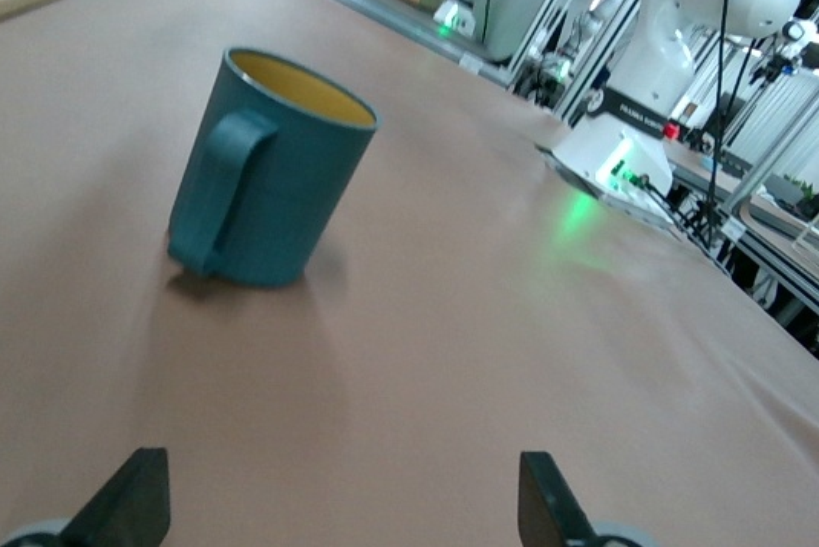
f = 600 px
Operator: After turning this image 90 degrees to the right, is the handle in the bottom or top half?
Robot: top
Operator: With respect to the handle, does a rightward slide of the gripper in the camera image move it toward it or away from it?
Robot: away from it
